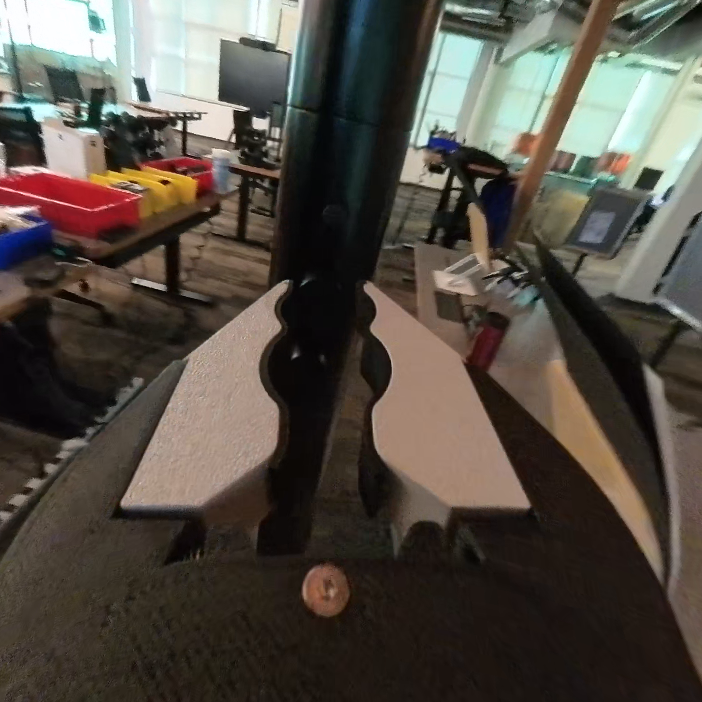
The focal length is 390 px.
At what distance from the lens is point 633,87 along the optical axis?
15.345ft

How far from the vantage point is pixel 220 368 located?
0.090 m

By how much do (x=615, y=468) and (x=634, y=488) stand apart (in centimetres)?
4.0

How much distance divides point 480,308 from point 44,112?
177.40 inches

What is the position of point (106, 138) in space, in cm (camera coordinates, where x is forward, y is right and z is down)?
(185.4, -128.1, -111.3)

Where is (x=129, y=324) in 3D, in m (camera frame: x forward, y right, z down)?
(2.142, -1.279, -0.160)

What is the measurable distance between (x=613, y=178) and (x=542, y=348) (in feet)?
15.671

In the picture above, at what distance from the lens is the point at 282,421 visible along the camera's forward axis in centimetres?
7.9

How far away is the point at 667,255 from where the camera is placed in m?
4.059

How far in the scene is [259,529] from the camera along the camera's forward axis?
0.255m

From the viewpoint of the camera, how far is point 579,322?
32.2cm

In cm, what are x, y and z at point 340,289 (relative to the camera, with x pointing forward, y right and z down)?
(16.2, -0.5, -2.7)

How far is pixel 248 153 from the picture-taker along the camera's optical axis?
3.148 m

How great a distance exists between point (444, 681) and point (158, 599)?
0.113 ft

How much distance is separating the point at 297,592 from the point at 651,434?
337 millimetres

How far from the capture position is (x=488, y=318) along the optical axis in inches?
36.53

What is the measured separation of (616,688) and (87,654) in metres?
0.058

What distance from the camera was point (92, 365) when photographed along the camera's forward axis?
1825mm
